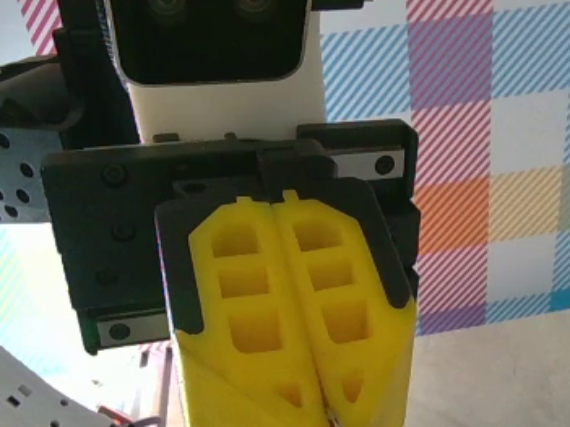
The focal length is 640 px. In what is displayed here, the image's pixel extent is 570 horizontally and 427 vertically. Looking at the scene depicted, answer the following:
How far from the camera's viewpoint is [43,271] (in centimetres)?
71.8

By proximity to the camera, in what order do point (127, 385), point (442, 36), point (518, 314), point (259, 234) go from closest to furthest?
point (259, 234) < point (442, 36) < point (127, 385) < point (518, 314)

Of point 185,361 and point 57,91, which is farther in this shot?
point 57,91

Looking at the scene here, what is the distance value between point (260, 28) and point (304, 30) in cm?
1.0

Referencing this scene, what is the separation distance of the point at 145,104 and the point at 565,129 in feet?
2.051

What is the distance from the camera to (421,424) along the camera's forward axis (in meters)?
0.601

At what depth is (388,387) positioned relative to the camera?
0.118m

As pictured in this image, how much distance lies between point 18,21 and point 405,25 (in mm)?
354

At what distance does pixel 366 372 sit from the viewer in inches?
4.68

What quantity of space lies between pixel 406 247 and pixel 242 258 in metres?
0.072

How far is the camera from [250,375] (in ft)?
0.383

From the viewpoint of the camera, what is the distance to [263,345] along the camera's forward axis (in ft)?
0.417

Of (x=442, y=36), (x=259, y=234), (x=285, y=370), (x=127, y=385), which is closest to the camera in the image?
(x=285, y=370)

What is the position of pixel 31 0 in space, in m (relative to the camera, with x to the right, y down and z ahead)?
(-0.222, -0.185, 0.604)

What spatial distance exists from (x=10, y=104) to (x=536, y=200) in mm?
615

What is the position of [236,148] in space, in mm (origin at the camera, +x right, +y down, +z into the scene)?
(-12, -17, 172)

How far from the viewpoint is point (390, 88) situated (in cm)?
65.4

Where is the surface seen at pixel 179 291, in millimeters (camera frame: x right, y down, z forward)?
(-21, 16, 130)

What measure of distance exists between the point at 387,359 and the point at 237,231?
45 mm

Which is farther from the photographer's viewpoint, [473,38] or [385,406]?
[473,38]

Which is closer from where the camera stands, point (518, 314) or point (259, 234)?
point (259, 234)

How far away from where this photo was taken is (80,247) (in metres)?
0.164

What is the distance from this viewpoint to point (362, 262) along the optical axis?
139 millimetres
